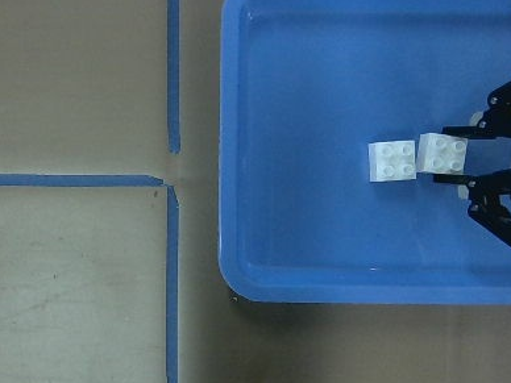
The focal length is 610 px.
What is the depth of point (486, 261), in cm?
52.3
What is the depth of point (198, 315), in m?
0.531
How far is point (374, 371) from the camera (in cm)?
52.9
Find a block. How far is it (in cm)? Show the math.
Location: (390, 158)
Endpoints: (369, 162), (414, 160)
Apparent size = sqrt((414 - 369)^2 + (162 - 160)^2) = 45 px
Real size: about 3.6 cm
Distance = focal length * real size / apparent size = 610 * 3.6 / 45 = 48.8 cm
